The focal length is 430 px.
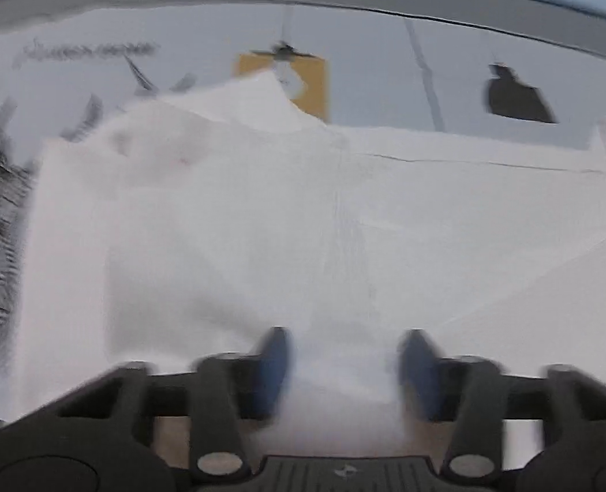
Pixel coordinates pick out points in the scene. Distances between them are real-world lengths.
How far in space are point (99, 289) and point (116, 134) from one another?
10.6cm

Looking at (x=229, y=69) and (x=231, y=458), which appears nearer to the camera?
(x=231, y=458)

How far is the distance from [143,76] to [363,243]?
0.189m

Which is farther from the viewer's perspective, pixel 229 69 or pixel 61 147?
pixel 229 69

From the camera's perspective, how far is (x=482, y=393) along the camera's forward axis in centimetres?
8.1

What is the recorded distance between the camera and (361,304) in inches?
7.56

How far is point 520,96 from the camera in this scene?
278mm

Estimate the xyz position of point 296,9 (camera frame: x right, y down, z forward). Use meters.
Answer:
(-0.010, -0.193, 0.315)

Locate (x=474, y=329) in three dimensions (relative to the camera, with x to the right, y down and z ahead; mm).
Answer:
(79, 40, 187)

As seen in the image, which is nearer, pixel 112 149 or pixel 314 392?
pixel 314 392

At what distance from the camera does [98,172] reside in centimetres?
21.6

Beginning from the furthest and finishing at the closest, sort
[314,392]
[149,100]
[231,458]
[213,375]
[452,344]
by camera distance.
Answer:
[149,100]
[452,344]
[314,392]
[213,375]
[231,458]

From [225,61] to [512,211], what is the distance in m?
0.210

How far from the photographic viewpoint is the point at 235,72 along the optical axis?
0.879ft

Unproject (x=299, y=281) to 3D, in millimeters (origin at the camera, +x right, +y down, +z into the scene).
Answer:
(-2, 16, 196)

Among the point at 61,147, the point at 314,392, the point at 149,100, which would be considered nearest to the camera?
the point at 314,392

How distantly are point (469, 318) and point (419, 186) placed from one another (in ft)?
0.259

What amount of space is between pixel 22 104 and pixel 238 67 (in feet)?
0.536

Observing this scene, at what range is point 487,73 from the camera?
0.945 feet

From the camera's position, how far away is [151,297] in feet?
0.562

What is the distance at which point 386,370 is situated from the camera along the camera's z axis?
0.173 meters

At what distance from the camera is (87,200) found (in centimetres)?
20.5

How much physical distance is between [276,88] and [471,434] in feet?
0.758
